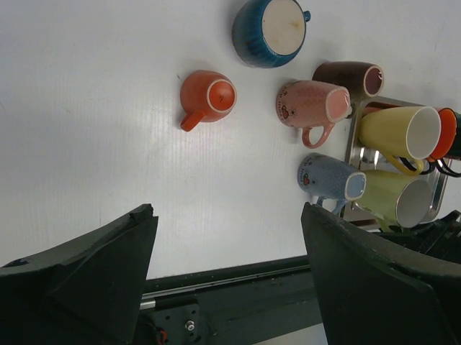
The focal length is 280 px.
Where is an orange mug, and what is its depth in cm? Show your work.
Pixel: (209, 93)
Opposite edges: (208, 70), (208, 121)
Apparent size = 121 - 70 = 51 px
Actual size ≈ 5.9 cm
Depth = focal length · actual size / apparent size = 280 · 5.9 / 51 = 32.4 cm
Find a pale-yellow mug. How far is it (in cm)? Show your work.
Pixel: (405, 132)
Opposite edges: (369, 113), (433, 149)
Apparent size = √((433 - 369)² + (149 - 113)²) = 73 px
Actual size ≈ 11.3 cm
Depth = focal length · actual size / apparent size = 280 · 11.3 / 73 = 43.3 cm
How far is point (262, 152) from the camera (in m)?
0.424
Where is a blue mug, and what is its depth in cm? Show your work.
Pixel: (269, 26)
Opposite edges: (232, 34), (305, 34)
Apparent size = 305 - 232 = 73 px
Actual size ≈ 8.9 cm
Depth = focal length · actual size / apparent size = 280 · 8.9 / 73 = 34.1 cm
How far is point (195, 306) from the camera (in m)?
0.430
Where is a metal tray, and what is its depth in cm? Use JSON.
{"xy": [365, 158], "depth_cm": 52.6}
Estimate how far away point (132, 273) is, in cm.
11.3
